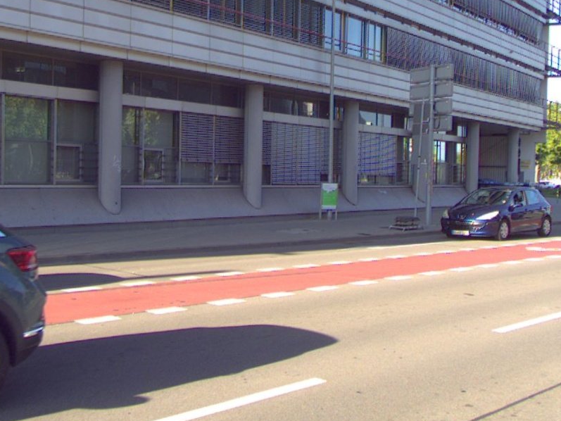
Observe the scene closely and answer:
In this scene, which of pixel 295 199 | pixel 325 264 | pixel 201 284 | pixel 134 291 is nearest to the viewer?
pixel 134 291

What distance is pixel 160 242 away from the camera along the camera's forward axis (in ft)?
50.6

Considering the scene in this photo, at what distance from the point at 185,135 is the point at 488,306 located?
13402mm

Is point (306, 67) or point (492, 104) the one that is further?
point (492, 104)

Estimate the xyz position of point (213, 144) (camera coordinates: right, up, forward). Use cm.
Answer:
(-212, 199, 2191)

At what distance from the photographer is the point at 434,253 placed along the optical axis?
15.8 meters

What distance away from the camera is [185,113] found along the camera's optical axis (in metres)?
20.9

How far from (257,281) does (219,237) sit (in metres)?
6.28

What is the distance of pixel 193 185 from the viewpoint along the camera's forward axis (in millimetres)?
21182

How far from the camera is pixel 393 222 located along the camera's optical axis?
22418 millimetres

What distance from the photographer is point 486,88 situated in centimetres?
3616

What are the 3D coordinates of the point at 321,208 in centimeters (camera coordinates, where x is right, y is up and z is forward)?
(138, 6, 2520)

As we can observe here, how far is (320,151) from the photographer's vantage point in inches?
1049

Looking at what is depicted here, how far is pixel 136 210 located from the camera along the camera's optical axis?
1865 cm

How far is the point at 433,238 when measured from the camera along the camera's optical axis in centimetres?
1991

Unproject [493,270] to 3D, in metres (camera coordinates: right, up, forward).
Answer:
(3.69, -1.01, 13.00)

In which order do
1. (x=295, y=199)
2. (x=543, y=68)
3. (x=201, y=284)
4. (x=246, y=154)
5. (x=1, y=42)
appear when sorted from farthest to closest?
(x=543, y=68), (x=295, y=199), (x=246, y=154), (x=1, y=42), (x=201, y=284)

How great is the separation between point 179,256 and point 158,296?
4.98 metres

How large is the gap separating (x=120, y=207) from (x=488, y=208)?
1031cm

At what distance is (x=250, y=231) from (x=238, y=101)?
571 cm

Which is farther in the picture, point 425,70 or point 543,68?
point 543,68

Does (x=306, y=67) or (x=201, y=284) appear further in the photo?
(x=306, y=67)

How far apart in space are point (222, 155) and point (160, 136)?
246 cm
